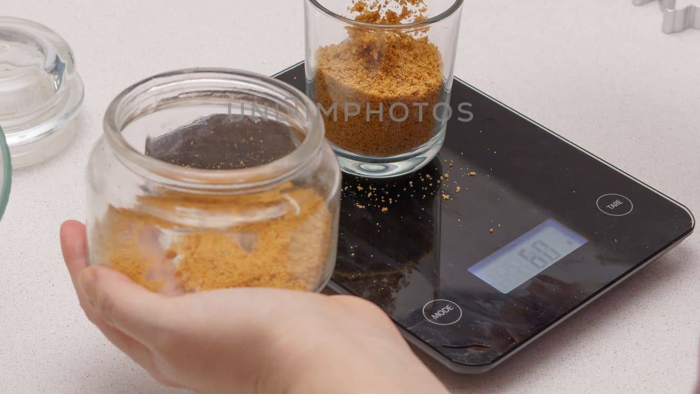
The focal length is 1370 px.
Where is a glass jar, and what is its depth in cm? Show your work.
Pixel: (214, 185)
Edges: (88, 168), (338, 202)
Size in the image = √((338 - 88)² + (202 - 168)²) = 252 px
True size ≈ 9.8 cm
Depth = focal length · true size / size in the image = 1370 · 9.8 / 252 = 53.3 cm
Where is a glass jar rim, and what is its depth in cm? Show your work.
Pixel: (203, 175)
Edges: (103, 129), (323, 142)
Size in the image = √((323 - 103)² + (142 - 129)²) = 220 px
True size ≈ 8.3 cm
Depth = focal length · true size / size in the image = 1370 · 8.3 / 220 = 51.7 cm
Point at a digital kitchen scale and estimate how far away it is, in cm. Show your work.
Pixel: (496, 234)
Edges: (339, 254), (690, 213)
Size in the image = √((690 - 339)² + (254 - 213)²) = 353 px
True size ≈ 16.5 cm
Depth = focal length · true size / size in the image = 1370 · 16.5 / 353 = 64.0 cm
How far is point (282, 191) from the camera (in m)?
0.518
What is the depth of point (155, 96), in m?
0.559
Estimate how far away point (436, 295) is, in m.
0.606
